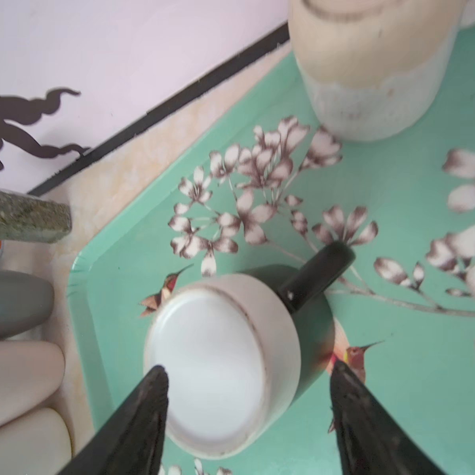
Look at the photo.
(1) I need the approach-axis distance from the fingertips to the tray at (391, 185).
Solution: approx. 12 cm
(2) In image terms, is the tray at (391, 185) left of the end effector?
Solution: no
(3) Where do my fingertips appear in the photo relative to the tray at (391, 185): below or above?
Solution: below
